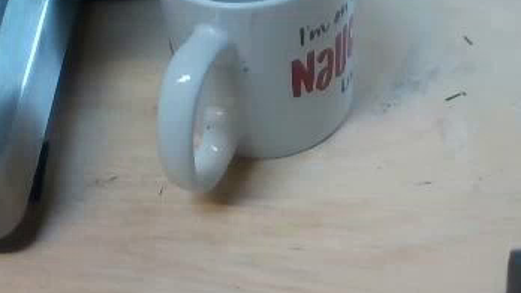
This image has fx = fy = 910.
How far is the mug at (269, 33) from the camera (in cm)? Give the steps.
Physical size ≈ 7.6 cm
Edges: (171, 37), (353, 30)
Size in pixels = sqrt((353 - 171)^2 + (37 - 30)^2) = 182 px
Distance from the camera = focal length * physical size / size in pixels = 910 * 7.6 / 182 = 38.0 cm
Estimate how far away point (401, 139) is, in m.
0.409
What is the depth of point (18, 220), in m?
0.395
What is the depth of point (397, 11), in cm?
46.2
